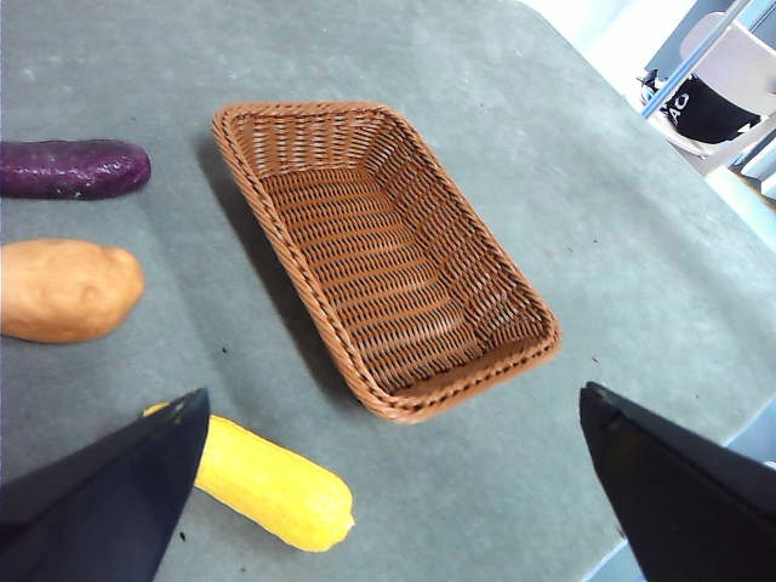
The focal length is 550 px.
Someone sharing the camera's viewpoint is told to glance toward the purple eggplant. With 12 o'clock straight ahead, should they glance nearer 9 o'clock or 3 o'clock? 9 o'clock.
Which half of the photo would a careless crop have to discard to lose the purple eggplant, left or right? Left.
